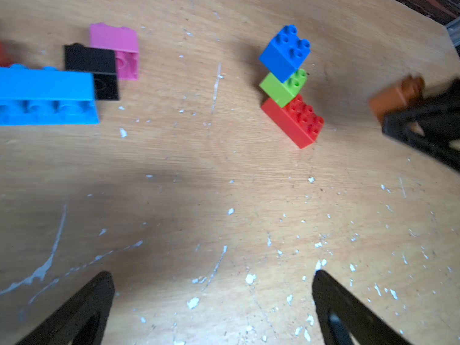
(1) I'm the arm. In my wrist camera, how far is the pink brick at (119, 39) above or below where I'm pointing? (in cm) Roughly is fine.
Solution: 10 centimeters up
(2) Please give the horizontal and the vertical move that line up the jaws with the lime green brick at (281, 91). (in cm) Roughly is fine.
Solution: 7 centimeters to the right and 6 centimeters up
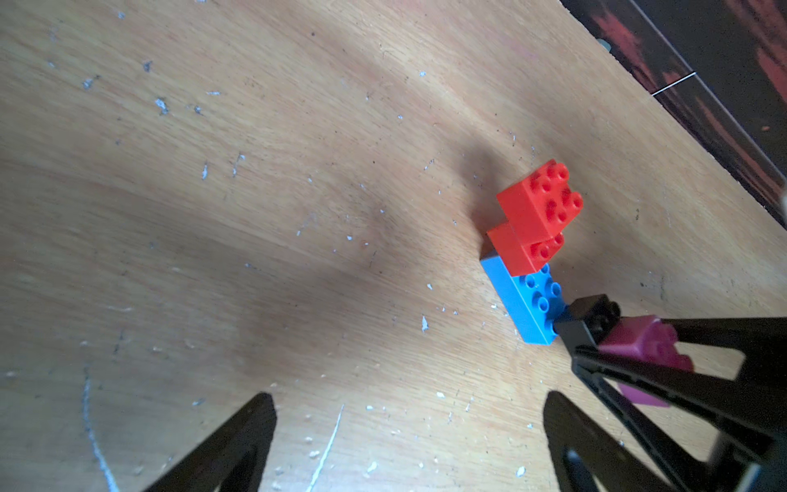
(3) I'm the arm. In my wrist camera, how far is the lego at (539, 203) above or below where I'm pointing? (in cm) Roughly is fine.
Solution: 4 centimeters up
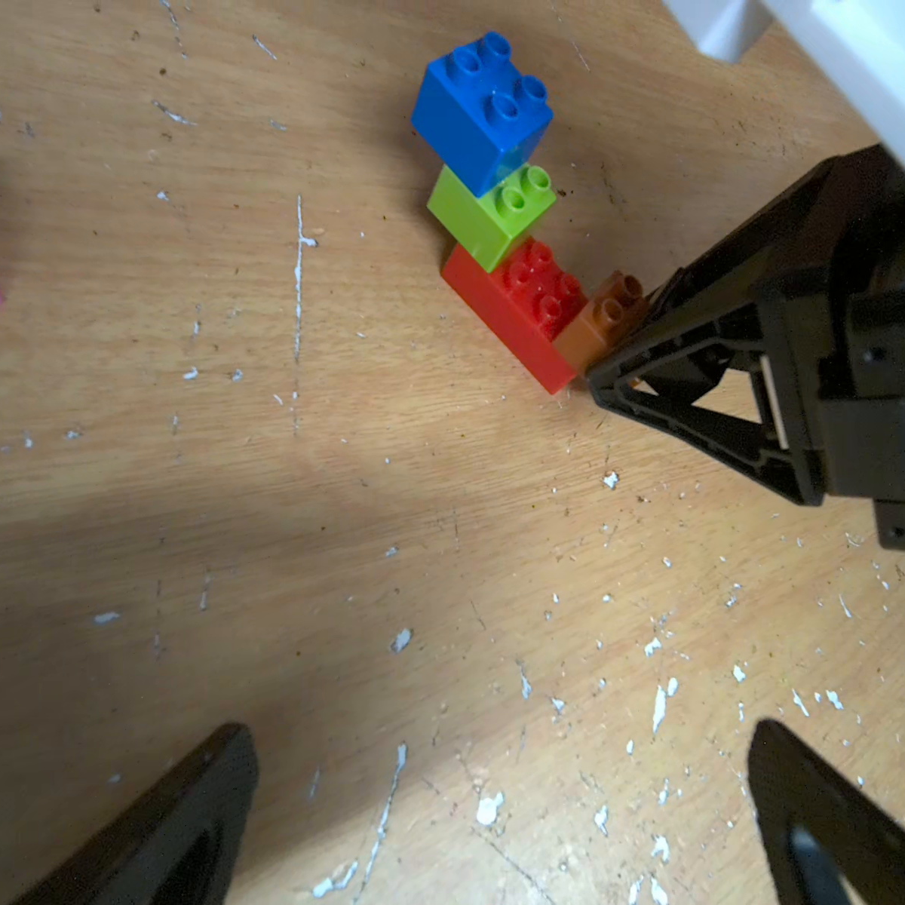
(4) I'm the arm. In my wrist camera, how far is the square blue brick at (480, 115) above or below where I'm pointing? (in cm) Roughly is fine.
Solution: 10 centimeters up
